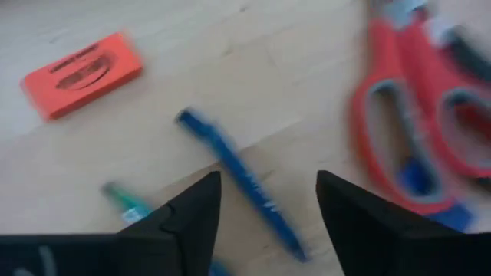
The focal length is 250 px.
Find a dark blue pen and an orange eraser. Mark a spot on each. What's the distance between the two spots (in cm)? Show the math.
Dark blue pen: pixel (245, 179), depth ≈ 10.9 cm
Orange eraser: pixel (80, 73), depth ≈ 10.2 cm
Difference across the image ≈ 8.2 cm
Depth difference = 10.9 - 10.2 = 0.7 cm
Distance = √(difference across the image² + depth difference²) = √(8.2² + 0.7²) = 8.2 cm
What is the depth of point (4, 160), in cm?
9.9
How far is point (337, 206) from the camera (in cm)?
8.6
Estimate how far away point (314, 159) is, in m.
0.117
